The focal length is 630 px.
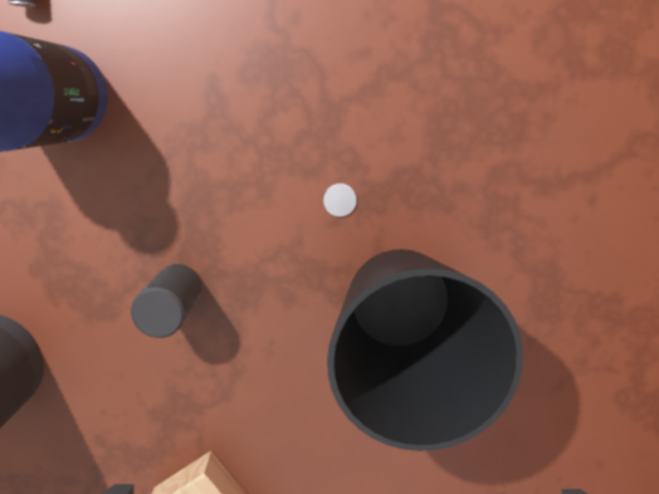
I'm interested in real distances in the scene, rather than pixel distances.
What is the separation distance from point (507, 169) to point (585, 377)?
0.14 meters

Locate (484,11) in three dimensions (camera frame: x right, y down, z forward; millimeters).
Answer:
(83, -125, 339)

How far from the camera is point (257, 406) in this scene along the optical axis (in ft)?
1.27

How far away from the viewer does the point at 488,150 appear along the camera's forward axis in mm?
355

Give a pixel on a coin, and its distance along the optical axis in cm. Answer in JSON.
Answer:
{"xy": [340, 200], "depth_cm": 35.8}

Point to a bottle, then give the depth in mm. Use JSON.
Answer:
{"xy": [4, 91], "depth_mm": 248}

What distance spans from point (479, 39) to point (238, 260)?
0.597 feet

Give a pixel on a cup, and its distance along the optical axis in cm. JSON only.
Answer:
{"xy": [423, 353], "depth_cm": 36.2}

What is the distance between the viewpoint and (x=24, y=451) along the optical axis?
1.291 ft

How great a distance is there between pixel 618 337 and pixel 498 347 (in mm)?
123

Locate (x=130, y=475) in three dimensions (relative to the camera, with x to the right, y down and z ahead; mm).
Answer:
(-128, 148, 398)

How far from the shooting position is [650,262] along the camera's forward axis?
371 millimetres

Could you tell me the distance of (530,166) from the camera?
0.36 m

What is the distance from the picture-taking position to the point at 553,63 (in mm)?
345

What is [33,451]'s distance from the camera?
0.39m

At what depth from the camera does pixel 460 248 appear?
1.206ft

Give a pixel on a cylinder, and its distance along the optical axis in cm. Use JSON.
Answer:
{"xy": [166, 301], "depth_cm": 31.9}
